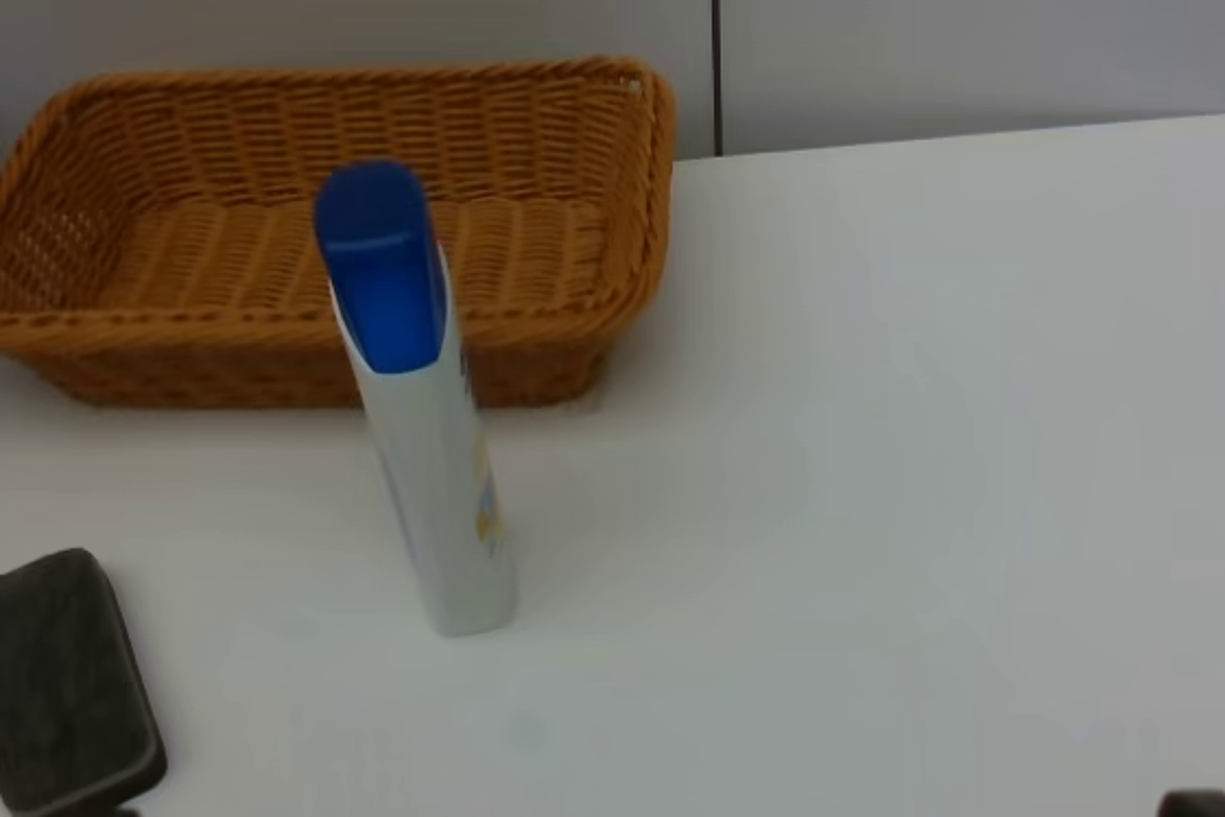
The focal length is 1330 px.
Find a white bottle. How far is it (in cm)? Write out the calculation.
Pixel: (389, 285)
Edge pixels: (365, 411), (469, 385)
Span in the image = √((469 - 365)² + (411 - 385)²) = 107 px
Physical span ≈ 3.1 cm
Distance = focal length · physical span / span in the image = 1330 · 3.1 / 107 = 38.5 cm
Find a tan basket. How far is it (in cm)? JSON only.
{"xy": [138, 261], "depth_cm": 63.1}
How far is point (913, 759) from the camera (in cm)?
42.4
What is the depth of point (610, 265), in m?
0.553
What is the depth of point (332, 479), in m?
0.525
